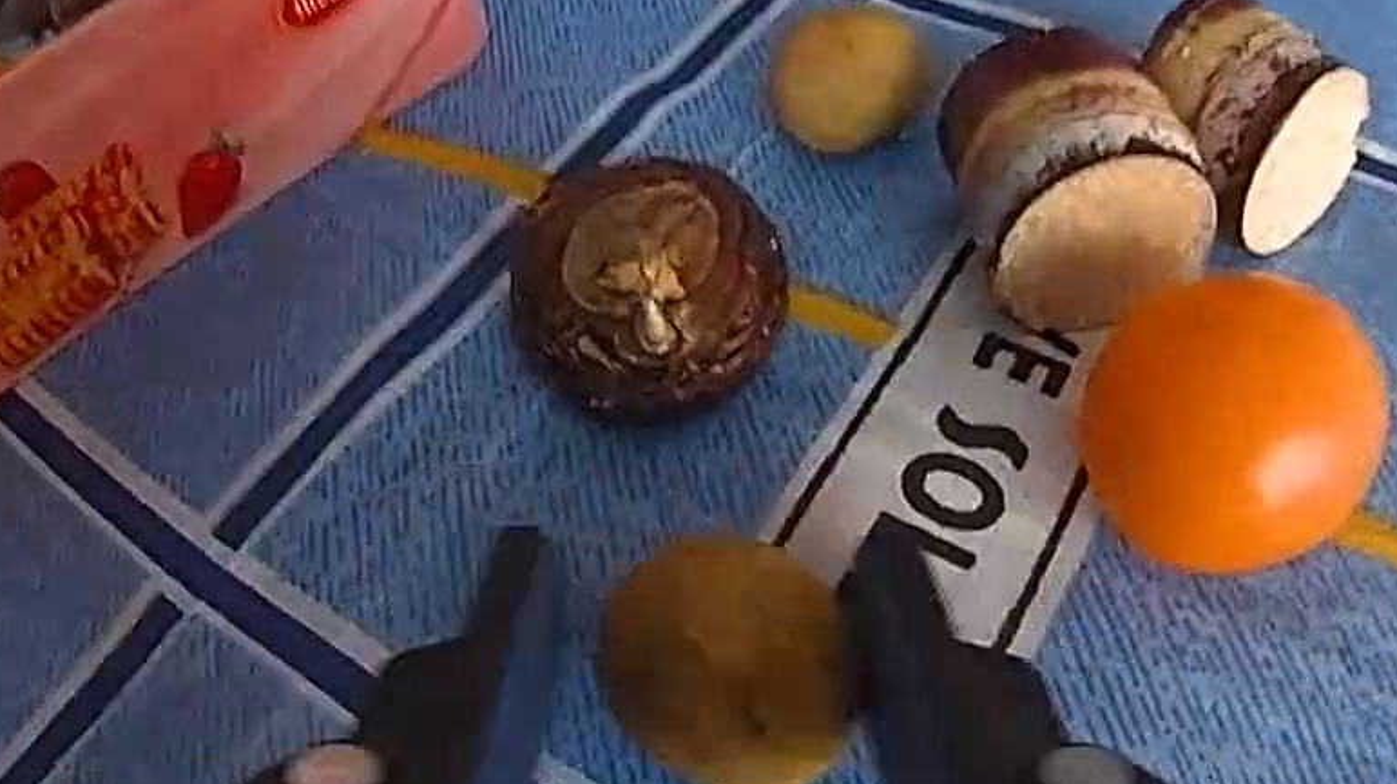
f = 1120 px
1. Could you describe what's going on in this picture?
A gripper with dark fingers is reaching over a blue patterned cloth, with a brownish rounded item between its fingers. Around it lie other produce-like items, including an orange one, a dark brown one and some cut purple-skinned pieces. Pink packaging with strawberries printed on it lies in the upper left.
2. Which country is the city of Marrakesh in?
Marrakesh is in Morocco.
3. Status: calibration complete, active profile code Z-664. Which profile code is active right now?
The active profile code is Z-664.
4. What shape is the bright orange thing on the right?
It is round, like a slightly squashed ball.
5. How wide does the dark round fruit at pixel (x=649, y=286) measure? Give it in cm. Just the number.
3.7
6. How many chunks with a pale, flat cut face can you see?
There are two of them.
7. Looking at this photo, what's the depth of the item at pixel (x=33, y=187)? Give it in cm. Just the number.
15.0
